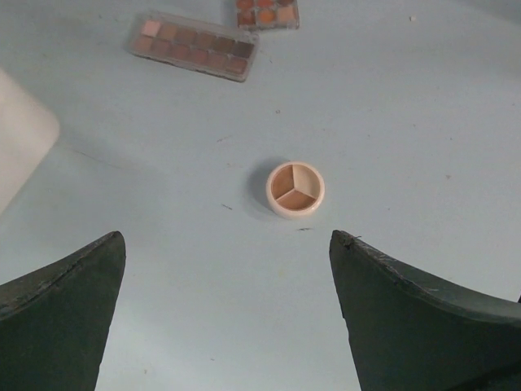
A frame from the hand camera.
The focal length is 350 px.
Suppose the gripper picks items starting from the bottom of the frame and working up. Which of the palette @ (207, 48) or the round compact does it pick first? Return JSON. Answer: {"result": "the round compact"}
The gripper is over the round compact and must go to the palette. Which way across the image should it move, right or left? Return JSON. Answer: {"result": "left"}
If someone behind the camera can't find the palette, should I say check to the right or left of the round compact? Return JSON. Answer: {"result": "left"}
